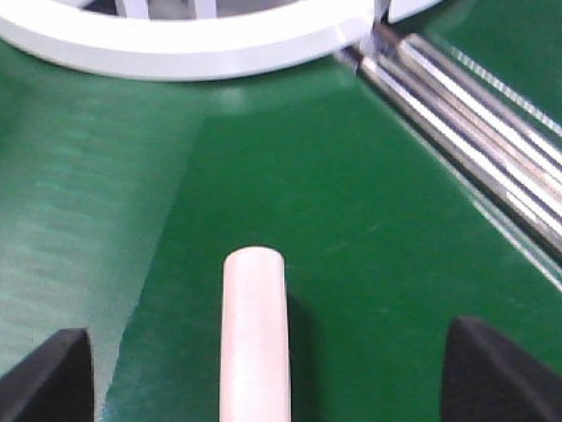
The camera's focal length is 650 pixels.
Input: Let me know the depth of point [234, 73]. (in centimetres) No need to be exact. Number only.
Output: 59
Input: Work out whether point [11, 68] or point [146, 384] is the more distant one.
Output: point [11, 68]
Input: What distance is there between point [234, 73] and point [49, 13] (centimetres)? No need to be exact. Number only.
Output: 18
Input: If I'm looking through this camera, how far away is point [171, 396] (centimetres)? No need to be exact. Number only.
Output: 41
